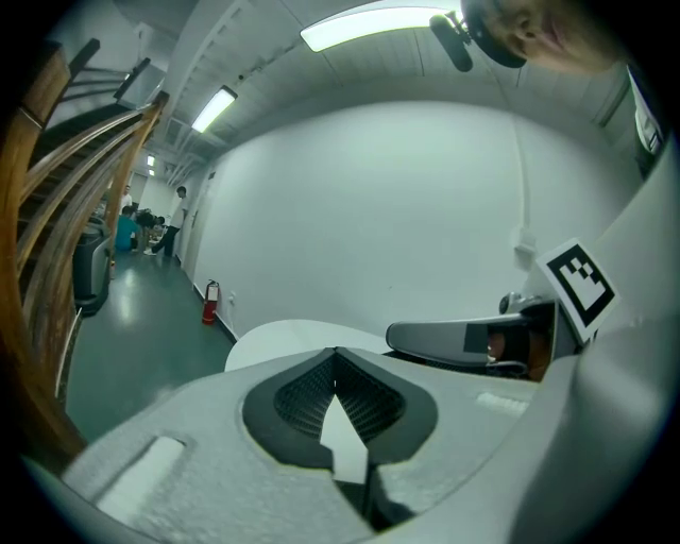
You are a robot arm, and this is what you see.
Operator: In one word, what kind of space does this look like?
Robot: Hallway
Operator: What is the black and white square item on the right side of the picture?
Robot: A printed square marker
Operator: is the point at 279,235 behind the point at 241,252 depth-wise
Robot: no
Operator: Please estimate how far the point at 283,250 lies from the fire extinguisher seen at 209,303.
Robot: Roughly 41.4 inches in a straight line.
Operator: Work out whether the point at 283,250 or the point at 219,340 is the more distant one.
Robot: The point at 219,340, by depth.
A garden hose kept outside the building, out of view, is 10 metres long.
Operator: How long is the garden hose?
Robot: The garden hose is 10 metres long.
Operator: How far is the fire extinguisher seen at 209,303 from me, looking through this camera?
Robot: I'd say 51.5 inches.
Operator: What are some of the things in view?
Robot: People, ceiling lights, a fire extinguisher, a patterned marker and a wooden rack
